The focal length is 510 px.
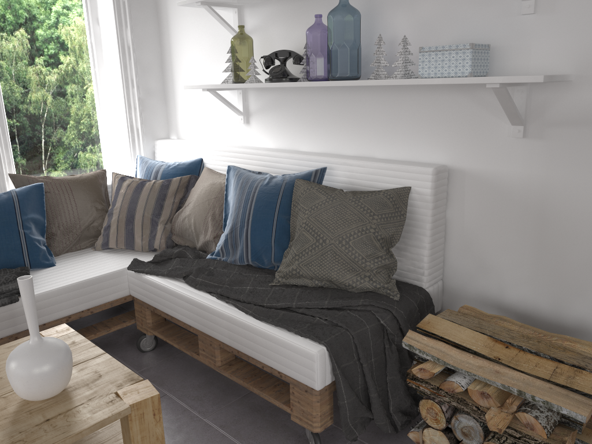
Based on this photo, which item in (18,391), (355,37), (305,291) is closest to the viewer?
(18,391)

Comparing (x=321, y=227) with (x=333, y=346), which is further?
(x=321, y=227)

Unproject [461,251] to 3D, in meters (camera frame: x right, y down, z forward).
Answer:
(0.67, 0.12, 2.09)

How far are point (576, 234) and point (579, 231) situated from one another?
2 cm

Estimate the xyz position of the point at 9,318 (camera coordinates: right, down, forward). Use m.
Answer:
(-1.16, 0.39, 2.07)

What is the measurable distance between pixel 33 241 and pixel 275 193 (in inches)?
47.0

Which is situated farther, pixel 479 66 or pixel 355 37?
pixel 355 37

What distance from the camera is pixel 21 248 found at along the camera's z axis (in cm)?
239

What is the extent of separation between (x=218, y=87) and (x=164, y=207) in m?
0.67

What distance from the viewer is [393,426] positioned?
182 centimetres

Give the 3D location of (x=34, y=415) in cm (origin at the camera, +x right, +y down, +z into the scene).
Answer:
(-64, 47, 125)

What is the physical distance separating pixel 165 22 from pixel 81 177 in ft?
3.62

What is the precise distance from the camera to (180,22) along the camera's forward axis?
3.05m

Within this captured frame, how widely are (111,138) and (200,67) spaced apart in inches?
32.1

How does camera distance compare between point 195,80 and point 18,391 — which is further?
point 195,80

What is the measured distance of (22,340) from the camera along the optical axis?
1630 mm

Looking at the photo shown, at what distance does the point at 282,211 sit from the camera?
86.1 inches

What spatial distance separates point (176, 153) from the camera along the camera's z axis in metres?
3.15

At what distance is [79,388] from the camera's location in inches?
53.7

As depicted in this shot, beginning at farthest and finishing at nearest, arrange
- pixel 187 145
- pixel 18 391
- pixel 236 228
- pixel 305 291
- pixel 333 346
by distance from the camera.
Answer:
pixel 187 145 → pixel 236 228 → pixel 305 291 → pixel 333 346 → pixel 18 391

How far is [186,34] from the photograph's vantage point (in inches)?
119

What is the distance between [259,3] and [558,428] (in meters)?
2.23

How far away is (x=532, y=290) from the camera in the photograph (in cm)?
192
